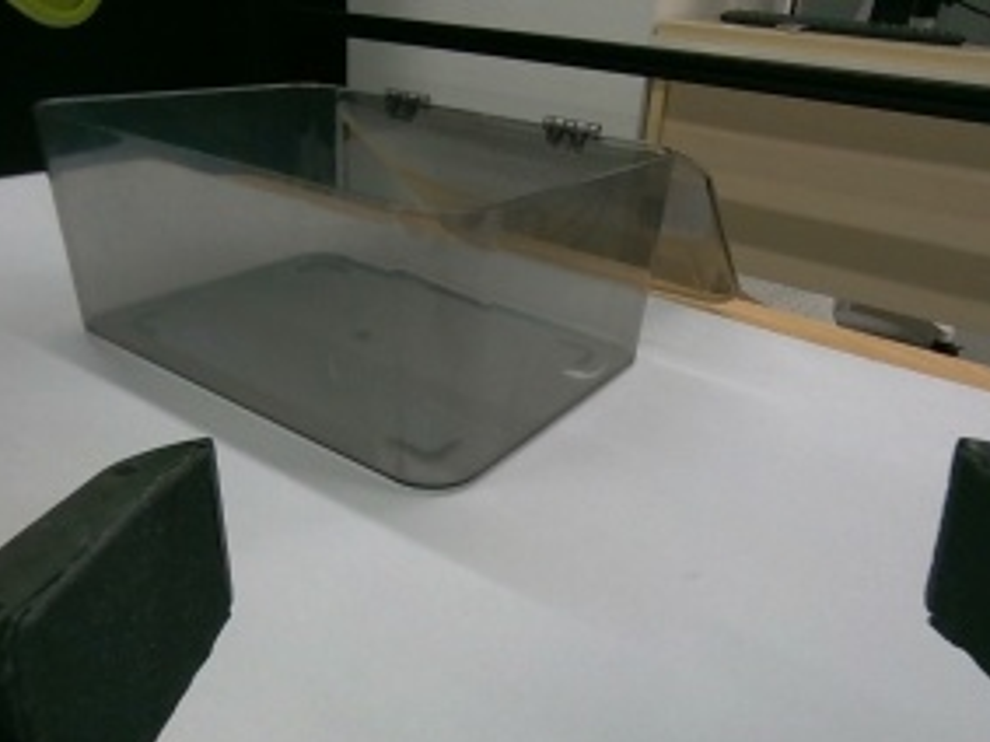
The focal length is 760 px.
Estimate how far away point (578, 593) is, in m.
0.23
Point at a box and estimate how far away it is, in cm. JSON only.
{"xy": [365, 264], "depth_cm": 23.1}
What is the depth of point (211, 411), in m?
0.30
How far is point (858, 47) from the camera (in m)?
1.23
